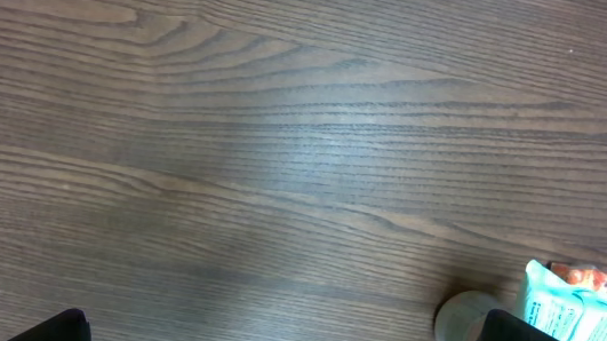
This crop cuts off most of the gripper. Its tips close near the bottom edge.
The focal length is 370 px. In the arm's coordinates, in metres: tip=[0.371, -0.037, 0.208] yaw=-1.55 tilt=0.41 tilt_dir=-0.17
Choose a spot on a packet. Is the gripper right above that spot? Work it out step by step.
Packet: at (589, 318)
Spot straight below the gripper: (255, 224)
Gap right in the image ~ 0.194 m
Gap up in the image ~ -0.041 m
Image right, in the arm's axes = (cos(yaw), sin(yaw)) = (cos(-1.55), sin(-1.55)) = (0.021, -1.000)
Image up, in the arm's axes = (-sin(yaw), cos(yaw)) = (1.000, 0.021)
Move = gap right * image right + gap up * image up = 0.194 * (0.021, -1.000) + (-0.041) * (1.000, 0.021) = (-0.037, -0.195) m
Target = tip + move = (0.371, -0.037) + (-0.037, -0.195) = (0.334, -0.232) m
Distance to move = sqrt((-0.037)**2 + (-0.195)**2) = 0.198 m
Lined up (within 0.02 m)? 0.198 >= 0.02, so no
